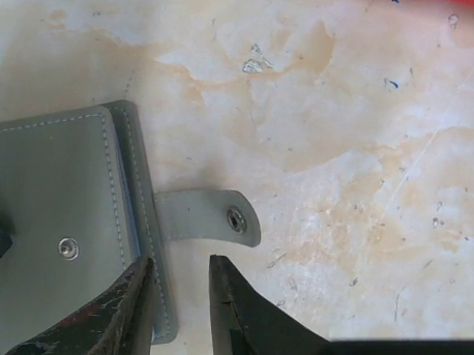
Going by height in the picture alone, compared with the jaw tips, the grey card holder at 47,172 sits higher.
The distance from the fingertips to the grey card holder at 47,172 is 7 centimeters.
